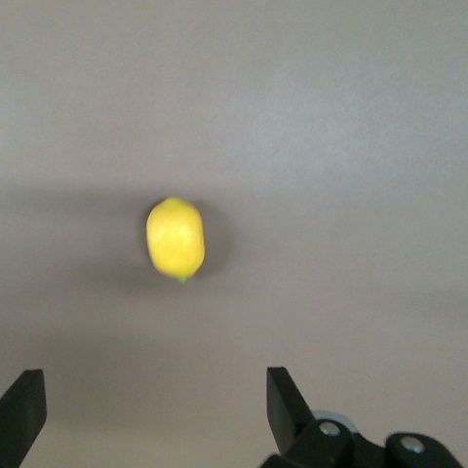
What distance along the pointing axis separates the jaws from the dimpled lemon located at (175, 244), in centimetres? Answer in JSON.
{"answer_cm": 21.4}

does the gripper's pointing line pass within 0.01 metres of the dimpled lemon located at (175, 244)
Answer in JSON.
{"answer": false}

